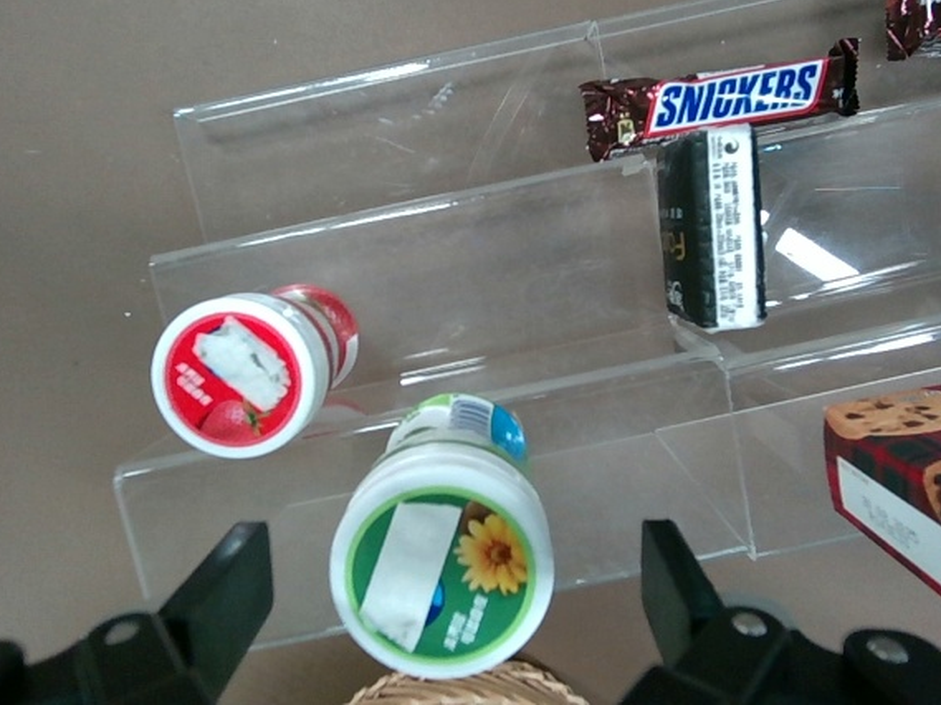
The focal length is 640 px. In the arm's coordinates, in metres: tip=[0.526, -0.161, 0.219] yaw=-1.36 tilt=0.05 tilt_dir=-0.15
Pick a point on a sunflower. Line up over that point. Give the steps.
Sunflower: at (442, 560)
Spot straight below the gripper: (458, 527)
Offset right in the picture ≈ -0.003 m
Offset up in the picture ≈ -0.006 m
Picture right, in the arm's axes = (cos(yaw), sin(yaw)) = (cos(-1.36), sin(-1.36)) = (0.209, -0.978)
Picture up, in the arm's axes = (-sin(yaw), cos(yaw)) = (0.978, 0.209)
Move = offset right · picture right + offset up · picture up = -0.003 · (0.209, -0.978) + (-0.006) · (0.978, 0.209) = (-0.006, 0.002) m
New position = tip + move = (0.526, -0.161) + (-0.006, 0.002) = (0.520, -0.159) m
Length of the move = √((-0.006)² + 0.002²) = 0.006 m
Lined up before moving (within 0.02 m)? 0.006 < 0.02, so yes
